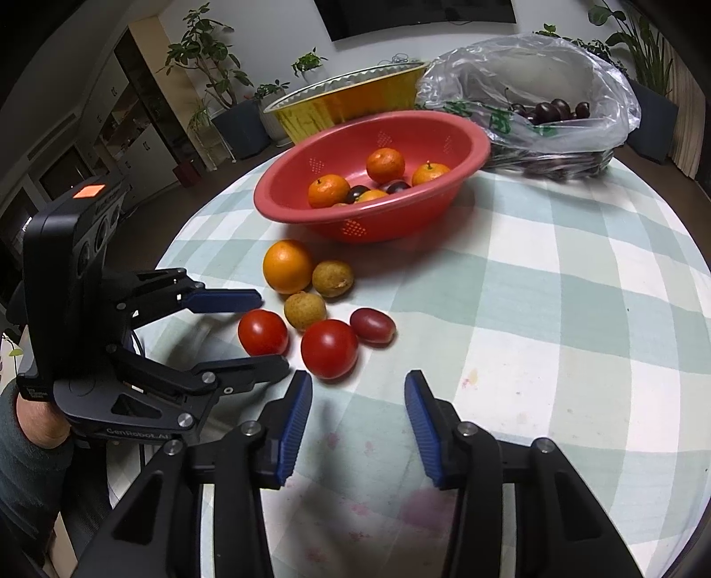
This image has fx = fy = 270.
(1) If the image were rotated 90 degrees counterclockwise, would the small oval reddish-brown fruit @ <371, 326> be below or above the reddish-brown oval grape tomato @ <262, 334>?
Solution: above
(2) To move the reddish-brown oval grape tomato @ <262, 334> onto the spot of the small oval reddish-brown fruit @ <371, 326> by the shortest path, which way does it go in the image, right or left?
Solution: right
